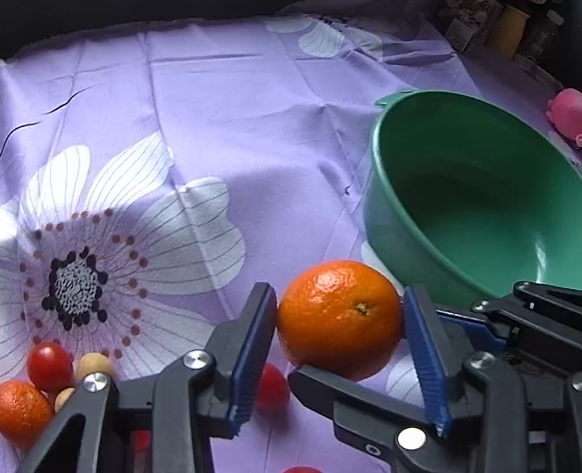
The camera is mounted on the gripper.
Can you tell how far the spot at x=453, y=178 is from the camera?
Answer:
299 mm
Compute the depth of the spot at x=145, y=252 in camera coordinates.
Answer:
211 mm
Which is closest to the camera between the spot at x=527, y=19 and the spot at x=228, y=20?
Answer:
the spot at x=228, y=20
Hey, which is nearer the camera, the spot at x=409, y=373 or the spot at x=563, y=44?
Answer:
the spot at x=409, y=373
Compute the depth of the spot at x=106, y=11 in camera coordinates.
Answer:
379 mm
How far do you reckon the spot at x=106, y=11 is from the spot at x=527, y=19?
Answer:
777 mm
